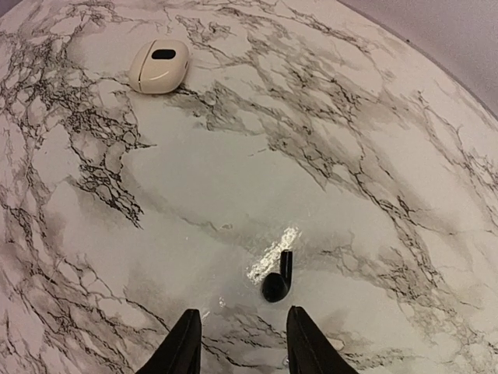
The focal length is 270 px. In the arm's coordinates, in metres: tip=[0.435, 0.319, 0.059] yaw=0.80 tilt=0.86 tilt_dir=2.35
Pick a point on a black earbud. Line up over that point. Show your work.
Black earbud: at (275, 287)
Spot straight below the gripper: (242, 312)
Error right in the picture ≈ 0.019 m
Error up in the picture ≈ 0.014 m
Picture right, in the arm's axes = (cos(yaw), sin(yaw)) = (cos(0.80), sin(0.80)) = (0.697, 0.717)
Picture up, in the arm's axes = (-sin(yaw), cos(yaw)) = (-0.717, 0.697)
Move = error right · picture right + error up · picture up = 0.019 · (0.697, 0.717) + 0.014 · (-0.717, 0.697) = (0.003, 0.023) m
New position = tip + move = (0.435, 0.319) + (0.003, 0.023) = (0.438, 0.342) m
Length of the move = √(0.003² + 0.023²) = 0.023 m
Lined up before moving (within 0.02 m)? 0.023 ≥ 0.02, so no
